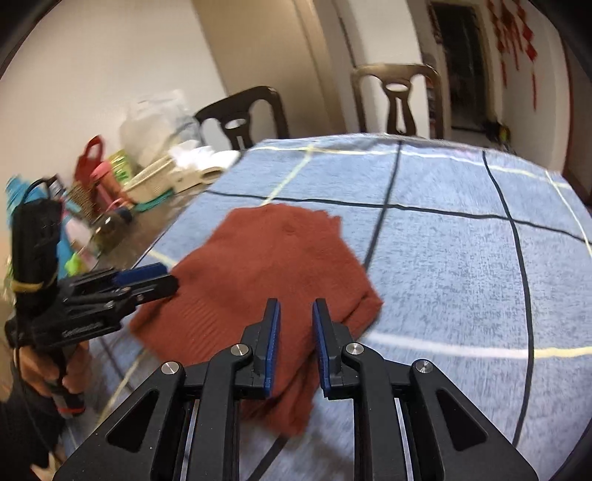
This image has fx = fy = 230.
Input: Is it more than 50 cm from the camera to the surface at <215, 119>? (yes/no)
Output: Yes
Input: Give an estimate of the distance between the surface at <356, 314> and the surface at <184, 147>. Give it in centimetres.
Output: Close to 60.3 cm.
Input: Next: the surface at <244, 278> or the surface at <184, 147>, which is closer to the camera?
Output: Should be the surface at <244, 278>.
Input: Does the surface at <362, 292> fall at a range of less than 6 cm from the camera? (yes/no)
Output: No
